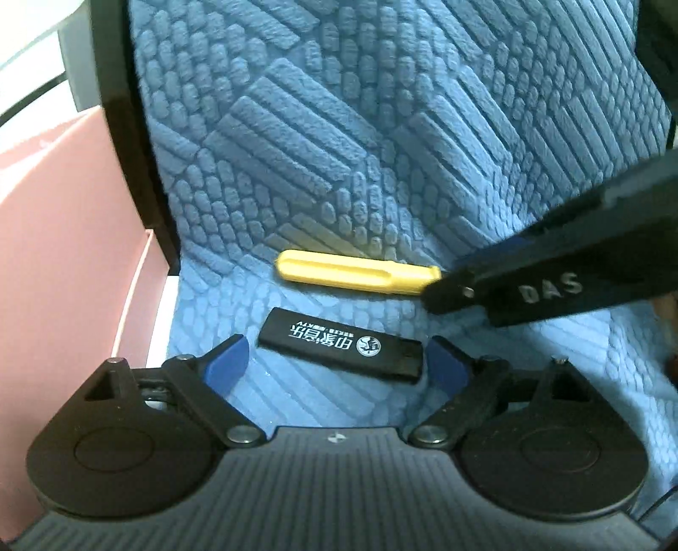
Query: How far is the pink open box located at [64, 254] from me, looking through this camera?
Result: I'd estimate 0.089 m.
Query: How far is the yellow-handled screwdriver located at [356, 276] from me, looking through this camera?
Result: I'd estimate 0.176 m.
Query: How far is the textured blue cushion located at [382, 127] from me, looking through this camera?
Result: I'd estimate 0.144 m.
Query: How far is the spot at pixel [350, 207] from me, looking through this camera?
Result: I'd estimate 0.171 m.
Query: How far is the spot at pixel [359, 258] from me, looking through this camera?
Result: I'd estimate 0.180 m.
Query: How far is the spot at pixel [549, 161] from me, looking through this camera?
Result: I'd estimate 0.156 m.
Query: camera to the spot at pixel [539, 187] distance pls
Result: Estimated at 0.168 m.
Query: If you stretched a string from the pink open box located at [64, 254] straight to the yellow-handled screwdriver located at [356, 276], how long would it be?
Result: Somewhere around 0.145 m.
